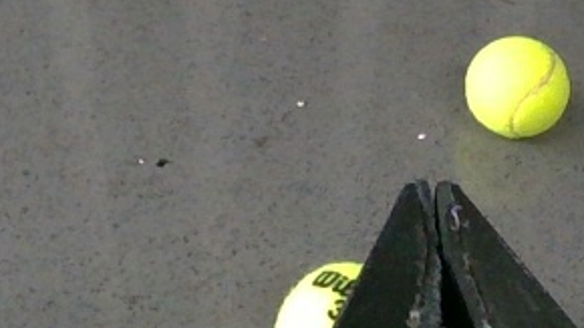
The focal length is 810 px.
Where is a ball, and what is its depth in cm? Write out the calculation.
Position in the image: (518, 79)
Opposite edges: (466, 87), (570, 87)
Apparent size = 570 - 466 = 104 px
True size ≈ 6.7 cm
Depth = focal length × true size / apparent size = 810 × 6.7 / 104 = 52.2 cm
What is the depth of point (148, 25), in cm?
64.2
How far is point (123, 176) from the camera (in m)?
0.49
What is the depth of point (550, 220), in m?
0.48
